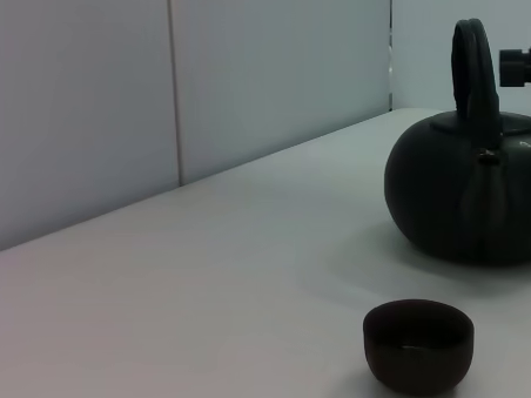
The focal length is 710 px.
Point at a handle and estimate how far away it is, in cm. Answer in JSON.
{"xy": [476, 94], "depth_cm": 43.2}
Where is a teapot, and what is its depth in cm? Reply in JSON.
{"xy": [486, 184], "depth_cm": 41.9}
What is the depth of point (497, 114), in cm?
43.5
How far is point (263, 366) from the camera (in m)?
0.352
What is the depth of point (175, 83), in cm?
62.8
